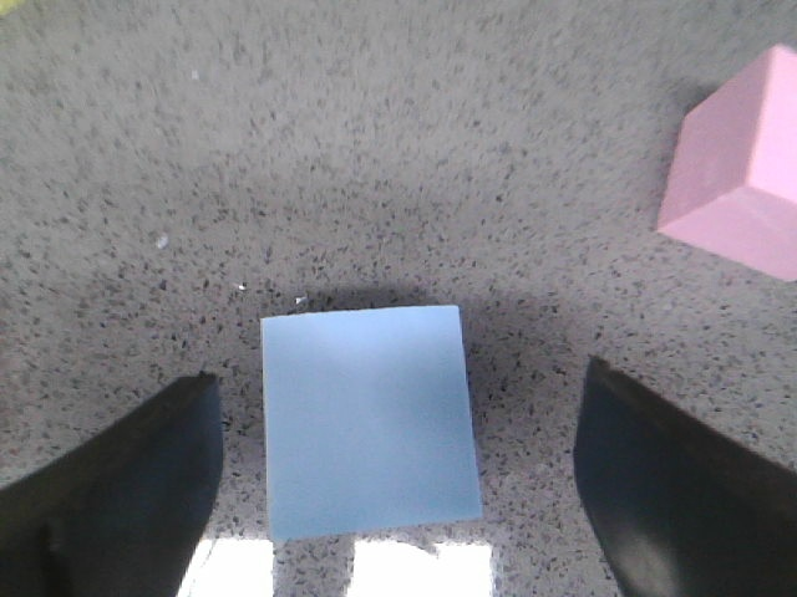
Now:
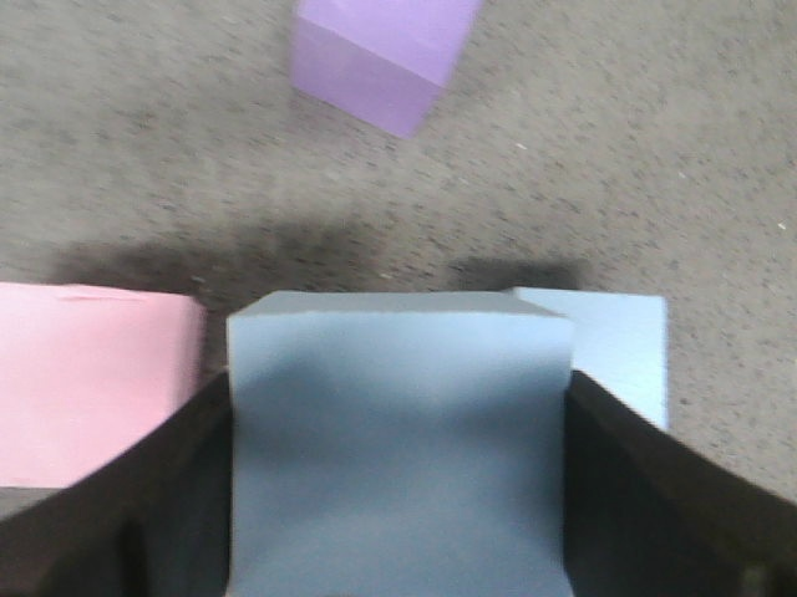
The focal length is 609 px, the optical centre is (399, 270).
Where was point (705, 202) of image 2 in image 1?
out of view
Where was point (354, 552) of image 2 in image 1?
out of view
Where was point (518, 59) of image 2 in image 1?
out of view
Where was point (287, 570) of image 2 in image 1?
out of view
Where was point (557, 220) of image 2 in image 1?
out of view
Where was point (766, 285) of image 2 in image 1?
out of view
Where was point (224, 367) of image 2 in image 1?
out of view
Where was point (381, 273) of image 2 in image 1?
out of view
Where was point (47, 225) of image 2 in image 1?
[693, 65]
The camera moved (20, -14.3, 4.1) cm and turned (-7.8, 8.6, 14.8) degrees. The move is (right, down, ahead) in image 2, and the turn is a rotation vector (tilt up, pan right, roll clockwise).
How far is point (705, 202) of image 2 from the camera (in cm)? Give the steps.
Same point in image 1: out of view, so can't triangulate
Estimated depth ≈ 31.3 cm
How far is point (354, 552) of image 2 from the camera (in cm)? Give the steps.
Same point in image 1: out of view, so can't triangulate
Estimated depth ≈ 10.3 cm
